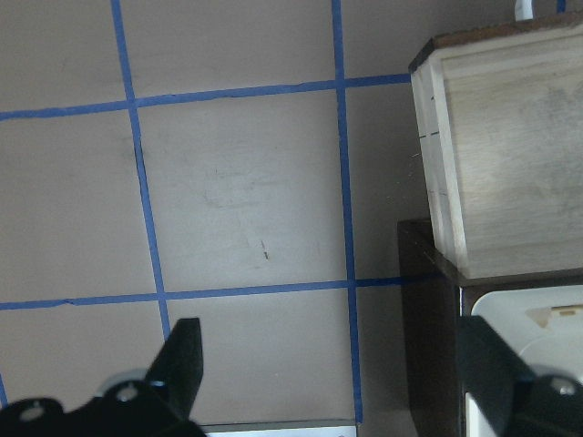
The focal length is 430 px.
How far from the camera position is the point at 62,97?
49.1 centimetres

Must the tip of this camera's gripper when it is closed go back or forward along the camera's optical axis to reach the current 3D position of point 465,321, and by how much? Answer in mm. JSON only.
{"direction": "back", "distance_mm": 22}

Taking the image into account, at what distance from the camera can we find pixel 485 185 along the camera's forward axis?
0.373m

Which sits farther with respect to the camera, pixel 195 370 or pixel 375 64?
pixel 375 64

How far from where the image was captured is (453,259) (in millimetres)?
345

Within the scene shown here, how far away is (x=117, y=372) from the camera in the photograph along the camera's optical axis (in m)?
0.555

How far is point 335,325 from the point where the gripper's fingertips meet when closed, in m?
0.394

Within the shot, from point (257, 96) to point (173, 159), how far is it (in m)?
0.124

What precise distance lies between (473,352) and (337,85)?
0.397 metres

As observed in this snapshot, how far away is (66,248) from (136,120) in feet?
0.608

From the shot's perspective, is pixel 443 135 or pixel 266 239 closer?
pixel 443 135

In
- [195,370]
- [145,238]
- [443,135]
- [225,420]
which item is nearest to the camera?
[195,370]

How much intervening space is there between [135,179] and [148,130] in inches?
2.40

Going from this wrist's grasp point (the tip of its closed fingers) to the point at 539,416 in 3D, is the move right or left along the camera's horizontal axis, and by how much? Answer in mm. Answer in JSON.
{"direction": "right", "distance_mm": 38}

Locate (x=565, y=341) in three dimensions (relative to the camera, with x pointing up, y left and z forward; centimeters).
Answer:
(-6.8, -14.6, 23.3)

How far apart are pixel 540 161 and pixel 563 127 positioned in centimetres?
3.5

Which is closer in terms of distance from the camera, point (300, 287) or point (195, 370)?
point (195, 370)

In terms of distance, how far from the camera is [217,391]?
1.852ft

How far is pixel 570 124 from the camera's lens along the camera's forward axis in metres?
0.366

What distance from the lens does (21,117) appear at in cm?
49.7

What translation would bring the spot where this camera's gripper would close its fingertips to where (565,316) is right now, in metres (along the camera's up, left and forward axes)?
(-0.022, -0.150, 0.098)

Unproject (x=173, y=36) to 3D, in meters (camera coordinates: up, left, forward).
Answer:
(0.201, 0.140, 0.473)

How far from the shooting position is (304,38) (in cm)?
46.9

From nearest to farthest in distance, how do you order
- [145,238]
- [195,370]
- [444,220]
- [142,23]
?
[195,370] → [444,220] → [142,23] → [145,238]

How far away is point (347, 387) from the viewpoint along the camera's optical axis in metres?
0.557

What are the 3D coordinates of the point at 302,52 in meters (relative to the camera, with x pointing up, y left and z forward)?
(0.183, -0.004, 0.472)

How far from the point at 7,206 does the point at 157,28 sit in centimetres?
28.4
